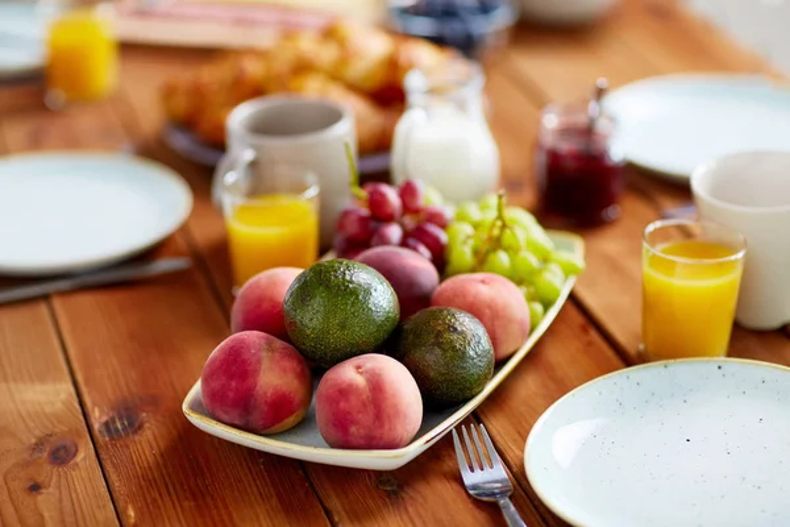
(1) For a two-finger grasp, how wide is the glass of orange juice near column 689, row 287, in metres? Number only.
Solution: 0.064
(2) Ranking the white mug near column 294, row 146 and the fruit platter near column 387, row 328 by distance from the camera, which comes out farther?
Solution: white mug
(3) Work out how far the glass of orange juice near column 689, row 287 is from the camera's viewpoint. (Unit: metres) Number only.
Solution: 1.052
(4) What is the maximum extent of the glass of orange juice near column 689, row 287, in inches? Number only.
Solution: 3.6
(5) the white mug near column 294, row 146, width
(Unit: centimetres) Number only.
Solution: 10.3
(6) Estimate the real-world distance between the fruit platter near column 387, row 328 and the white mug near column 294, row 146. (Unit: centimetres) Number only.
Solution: 25.9
